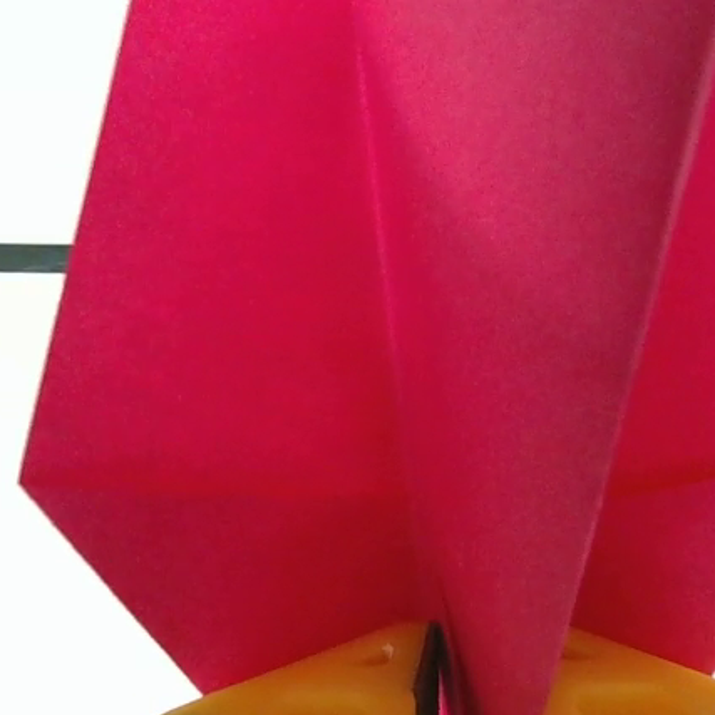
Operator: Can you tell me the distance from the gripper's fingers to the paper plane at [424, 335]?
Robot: approx 4.9 cm
